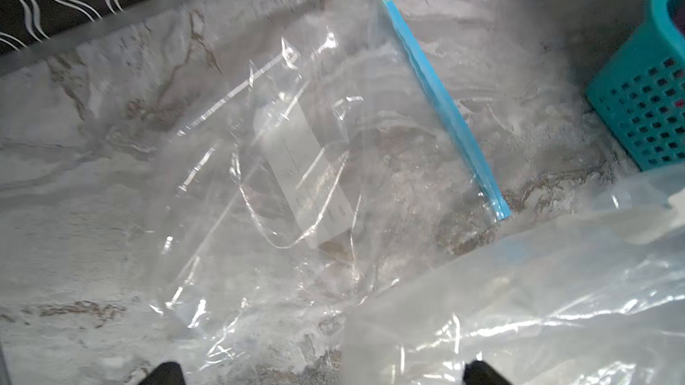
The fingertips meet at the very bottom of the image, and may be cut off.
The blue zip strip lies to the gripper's right.
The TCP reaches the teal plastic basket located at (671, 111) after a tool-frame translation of 294 mm to the right, 39 mm up and 204 mm forward.
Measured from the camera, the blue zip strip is 314 mm away.
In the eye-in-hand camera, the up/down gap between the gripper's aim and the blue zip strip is 48 mm up.
